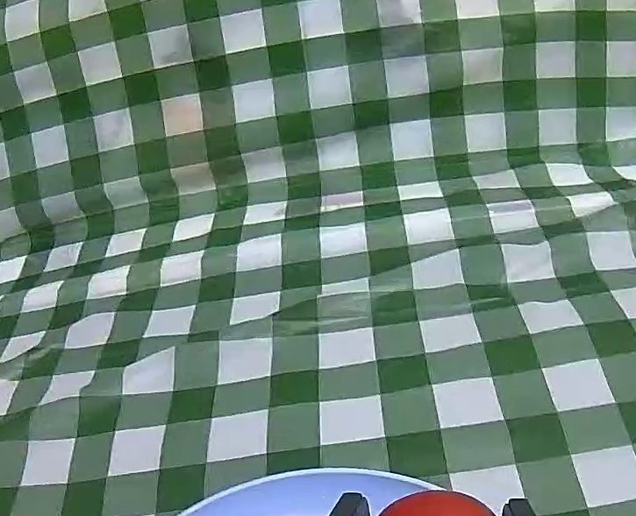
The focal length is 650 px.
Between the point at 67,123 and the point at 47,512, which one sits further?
the point at 67,123

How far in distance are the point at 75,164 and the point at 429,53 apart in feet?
1.024

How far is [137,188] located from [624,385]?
16.44 inches

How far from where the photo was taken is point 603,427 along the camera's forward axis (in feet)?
0.998

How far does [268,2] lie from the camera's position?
502mm

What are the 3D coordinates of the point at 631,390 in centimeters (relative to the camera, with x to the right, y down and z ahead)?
(16.8, 6.9, 31.9)

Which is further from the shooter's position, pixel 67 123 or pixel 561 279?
pixel 67 123

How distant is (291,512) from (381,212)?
0.275 metres

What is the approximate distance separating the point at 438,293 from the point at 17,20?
42.0 centimetres

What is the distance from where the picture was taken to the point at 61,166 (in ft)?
1.801

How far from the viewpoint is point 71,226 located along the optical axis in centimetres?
56.3

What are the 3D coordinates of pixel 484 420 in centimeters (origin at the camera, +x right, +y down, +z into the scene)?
(8.5, 8.3, 32.2)

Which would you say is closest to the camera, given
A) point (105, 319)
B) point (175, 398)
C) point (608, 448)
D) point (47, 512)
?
point (608, 448)

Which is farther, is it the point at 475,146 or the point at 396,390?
the point at 475,146

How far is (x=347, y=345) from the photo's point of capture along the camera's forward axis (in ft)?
1.280

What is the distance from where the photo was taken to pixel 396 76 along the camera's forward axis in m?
0.519

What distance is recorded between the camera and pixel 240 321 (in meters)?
0.435

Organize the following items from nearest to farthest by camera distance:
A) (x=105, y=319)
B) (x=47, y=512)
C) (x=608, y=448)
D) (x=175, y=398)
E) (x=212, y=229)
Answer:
(x=608, y=448)
(x=47, y=512)
(x=175, y=398)
(x=105, y=319)
(x=212, y=229)

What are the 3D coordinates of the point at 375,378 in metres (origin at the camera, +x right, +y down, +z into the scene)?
(0.032, 0.067, 0.362)

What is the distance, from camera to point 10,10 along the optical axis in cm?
49.7

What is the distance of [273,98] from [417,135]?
0.123 meters

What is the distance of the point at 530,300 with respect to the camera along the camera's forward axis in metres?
0.393

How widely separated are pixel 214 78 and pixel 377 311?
250 millimetres
